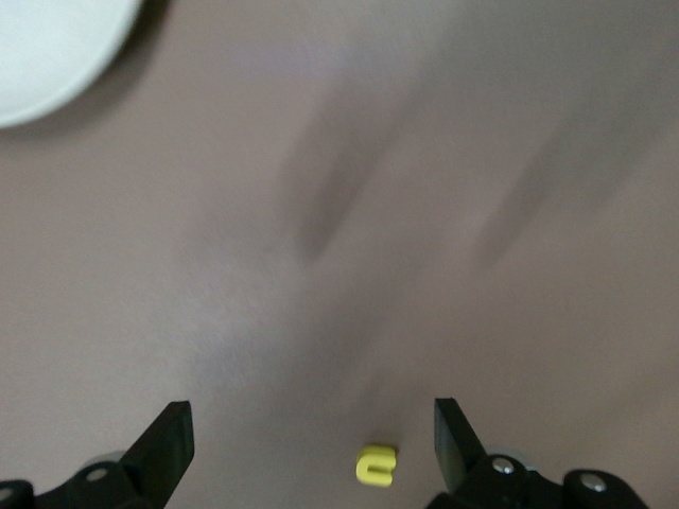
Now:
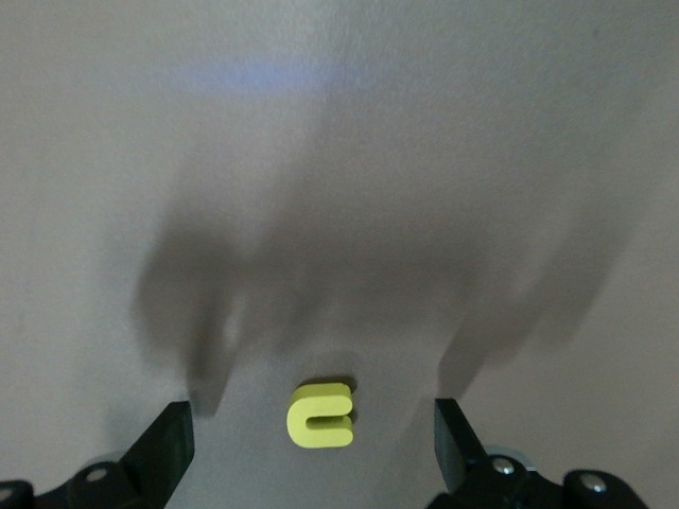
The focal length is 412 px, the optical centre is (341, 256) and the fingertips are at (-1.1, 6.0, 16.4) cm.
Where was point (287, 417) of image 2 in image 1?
[356, 465]
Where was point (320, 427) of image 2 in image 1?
[375, 473]
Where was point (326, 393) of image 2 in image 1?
[380, 453]
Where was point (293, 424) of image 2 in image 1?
[359, 469]
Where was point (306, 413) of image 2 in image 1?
[367, 463]
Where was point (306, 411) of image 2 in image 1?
[367, 462]
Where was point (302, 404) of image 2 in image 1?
[366, 458]
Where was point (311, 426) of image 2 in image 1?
[369, 471]
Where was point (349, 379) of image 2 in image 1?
[395, 445]
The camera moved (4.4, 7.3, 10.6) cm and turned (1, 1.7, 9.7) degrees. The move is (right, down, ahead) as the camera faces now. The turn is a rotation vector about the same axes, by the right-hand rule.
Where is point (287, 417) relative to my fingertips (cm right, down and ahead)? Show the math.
In image 1: (356, 465)
Lens distortion: small
With the camera's turn undone = (356, 465) rotated by (-1, -1.7, -9.7) degrees = (380, 469)
Disparity in x = 380 - 287 = 93 px
Pixels from centre = 380 - 341 = 39 px
Depth = (focal length · move right - pixels from centre · move ahead) / disparity = (412 · 4.4 - 39 · 10.6) / 93 = (1812.8 - 413.4) / 93 = 1399.4 / 93 = 15.0 cm
Right of the camera = (x - centre x) · depth / focal length = (287 - 341) · 15.0 / 412 = -2.0 cm
Down from the camera = (y - centre y) · depth / focal length = (417 - 256) · 15.0 / 412 = 5.9 cm
From the fingertips = (right, down, depth) - fingertips = (-2.0, 5.9, 15.0) - (-1.1, 6.0, 16.4) = (-0.9, -0.1, -1.4) cm
If I closed now, would that point be between the fingertips? yes
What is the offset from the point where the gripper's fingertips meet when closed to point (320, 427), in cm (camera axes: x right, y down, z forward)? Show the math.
In image 1: (375, 473)
Lens distortion: small
With the camera's turn undone = (375, 473) rotated by (-1, -1.7, -9.7) degrees = (400, 474)
Disparity in x = 400 - 320 = 80 px
Pixels from centre = 400 - 341 = 59 px
Depth = (focal length · move right - pixels from centre · move ahead) / disparity = (412 · 4.4 - 59 · 10.6) / 80 = (1812.8 - 625.4) / 80 = 1187.4 / 80 = 14.8 cm
Right of the camera = (x - centre x) · depth / focal length = (320 - 341) · 14.8 / 412 = -0.8 cm
Down from the camera = (y - centre y) · depth / focal length = (427 - 256) · 14.8 / 412 = 6.1 cm
From the fingertips = (right, down, depth) - fingertips = (-0.8, 6.1, 14.8) - (-1.1, 6.0, 16.4) = (0.3, 0.1, -1.6) cm
If I closed now, would that point be between the fingertips? yes
